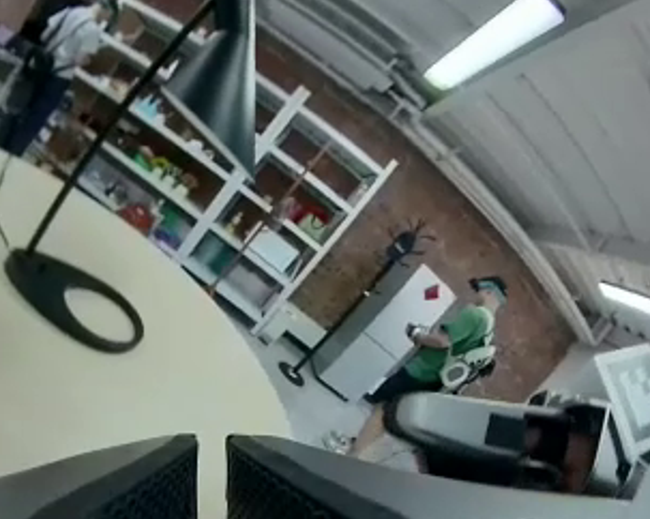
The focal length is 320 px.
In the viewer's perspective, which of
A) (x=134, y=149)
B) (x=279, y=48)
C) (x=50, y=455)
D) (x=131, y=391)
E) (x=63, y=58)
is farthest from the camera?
(x=279, y=48)

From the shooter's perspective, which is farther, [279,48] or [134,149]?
[279,48]

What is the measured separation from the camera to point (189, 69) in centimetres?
28.5

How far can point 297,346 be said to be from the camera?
11.522 feet

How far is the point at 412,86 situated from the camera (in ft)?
9.791

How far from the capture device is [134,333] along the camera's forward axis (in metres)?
0.374

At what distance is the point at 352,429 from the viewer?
274.1 centimetres

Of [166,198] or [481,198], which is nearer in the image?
[166,198]

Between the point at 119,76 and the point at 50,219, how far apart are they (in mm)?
3602

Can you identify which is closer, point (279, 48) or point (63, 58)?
point (63, 58)

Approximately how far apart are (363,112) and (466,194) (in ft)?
4.464

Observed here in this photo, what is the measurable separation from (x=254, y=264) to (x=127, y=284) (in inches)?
111.49

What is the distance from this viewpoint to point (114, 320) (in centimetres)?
36.3

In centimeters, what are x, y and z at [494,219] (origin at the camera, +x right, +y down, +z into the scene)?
(186.1, -43.2, 361.2)

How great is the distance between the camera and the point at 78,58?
1.716m

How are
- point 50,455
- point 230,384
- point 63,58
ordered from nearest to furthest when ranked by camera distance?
point 50,455 → point 230,384 → point 63,58

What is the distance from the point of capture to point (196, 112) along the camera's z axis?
291mm

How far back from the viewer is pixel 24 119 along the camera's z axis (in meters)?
1.597

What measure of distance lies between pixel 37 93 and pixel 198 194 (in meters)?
1.740

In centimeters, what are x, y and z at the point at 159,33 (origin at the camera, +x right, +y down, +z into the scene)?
(-149.7, -240.0, 263.9)

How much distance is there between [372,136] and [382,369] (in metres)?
2.356

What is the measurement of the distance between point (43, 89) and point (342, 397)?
384.6cm

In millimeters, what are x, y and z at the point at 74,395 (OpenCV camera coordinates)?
(-227, 132, 222)
